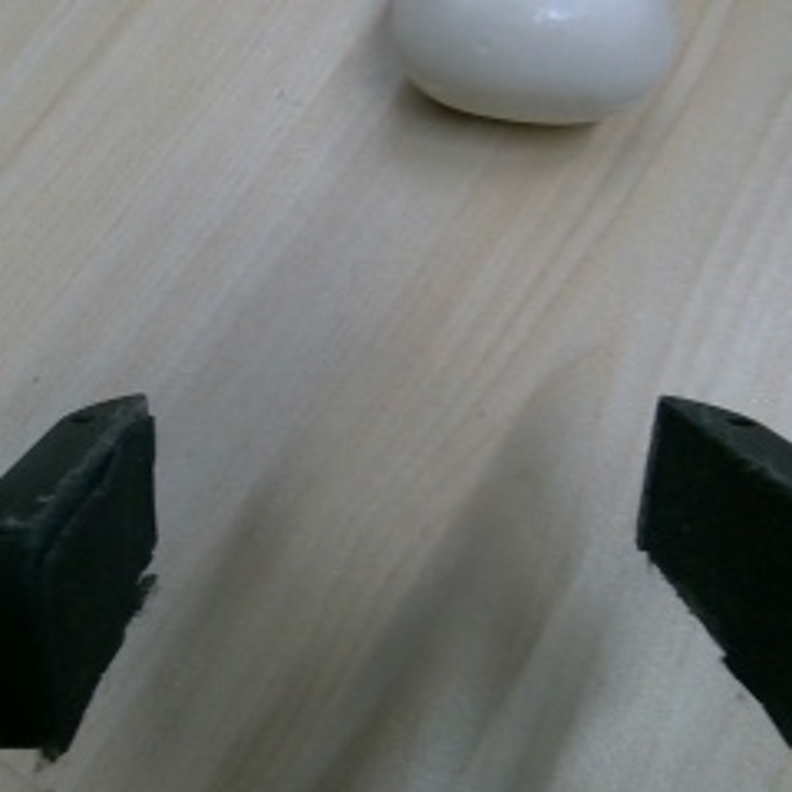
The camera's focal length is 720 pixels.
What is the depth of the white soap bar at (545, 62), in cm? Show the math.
True size ≈ 4.7 cm
Edges: (404, 62), (668, 62)
Size in pixels = 668 - 404 = 264 px
Depth = focal length * true size / size in pixels = 720 * 4.7 / 264 = 12.8 cm
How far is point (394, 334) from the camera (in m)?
0.138
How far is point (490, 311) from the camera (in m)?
0.139
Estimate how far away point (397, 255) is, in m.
0.142
